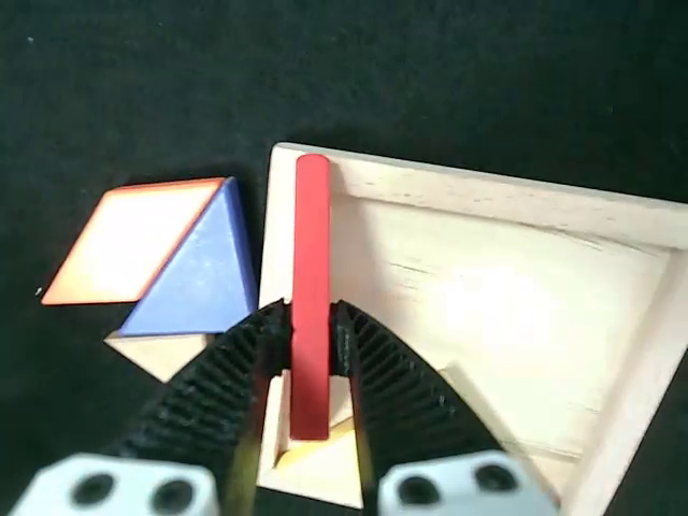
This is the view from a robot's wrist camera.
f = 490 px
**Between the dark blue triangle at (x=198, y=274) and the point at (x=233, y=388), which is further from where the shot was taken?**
The dark blue triangle at (x=198, y=274) lies farther out.

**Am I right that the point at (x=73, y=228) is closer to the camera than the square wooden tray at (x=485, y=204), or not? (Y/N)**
N

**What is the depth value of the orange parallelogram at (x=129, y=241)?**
Around 5.9 inches.

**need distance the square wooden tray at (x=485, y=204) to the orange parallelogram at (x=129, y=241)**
Estimated: 4.2 inches.

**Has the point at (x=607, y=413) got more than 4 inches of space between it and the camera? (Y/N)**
Y

